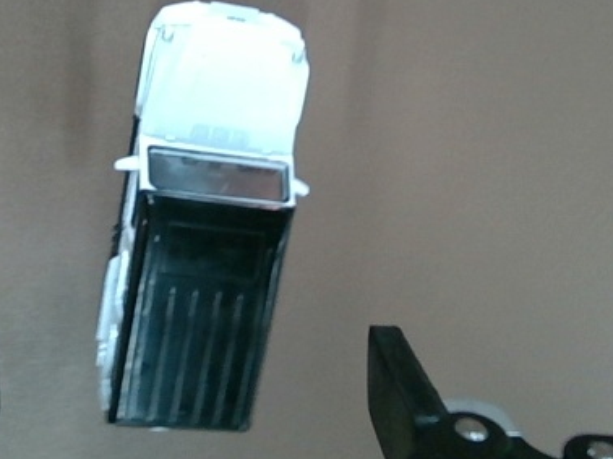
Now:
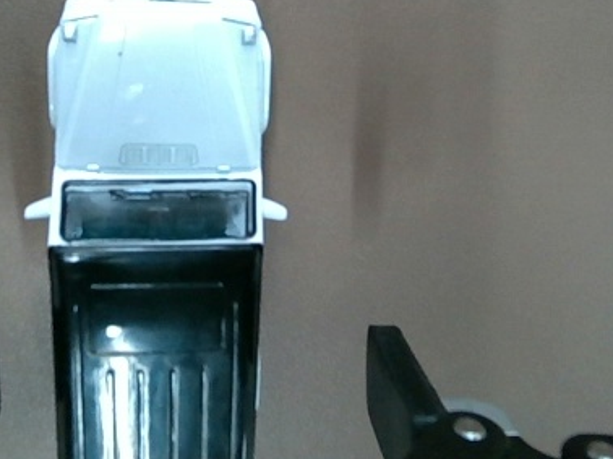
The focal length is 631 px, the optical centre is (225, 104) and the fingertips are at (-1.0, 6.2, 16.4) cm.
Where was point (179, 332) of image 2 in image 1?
[226, 265]
